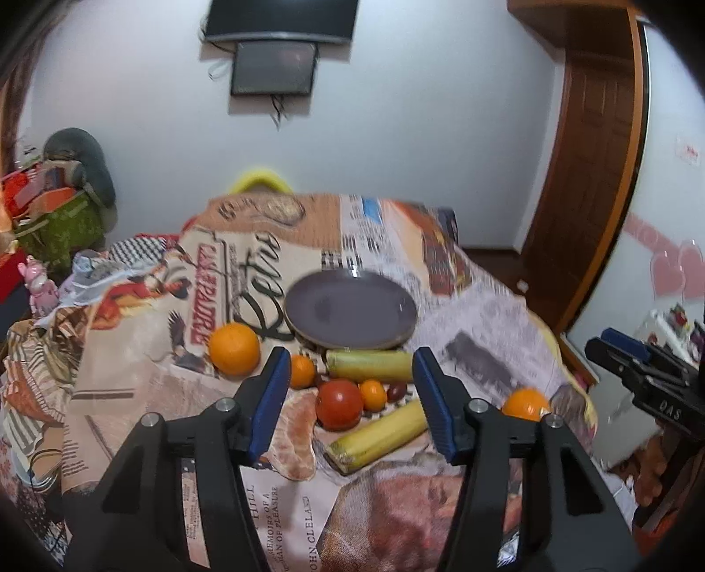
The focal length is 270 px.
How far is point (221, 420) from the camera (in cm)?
6.5
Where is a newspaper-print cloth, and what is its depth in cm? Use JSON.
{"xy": [485, 317], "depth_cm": 42.6}
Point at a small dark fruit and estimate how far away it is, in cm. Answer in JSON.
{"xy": [397, 390], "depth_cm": 28.5}
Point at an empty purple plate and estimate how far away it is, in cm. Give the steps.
Location: (350, 308)
Edges: (283, 307), (417, 311)
Span in the image = sqrt((417 - 283)**2 + (311 - 307)**2) = 134 px
Actual span ~ 19.5 cm
Distance = focal length * actual span / span in the image = 270 * 19.5 / 134 = 39.3 cm
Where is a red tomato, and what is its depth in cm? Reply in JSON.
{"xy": [339, 404], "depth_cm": 23.6}
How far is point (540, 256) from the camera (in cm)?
186.7
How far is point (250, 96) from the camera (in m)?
1.021
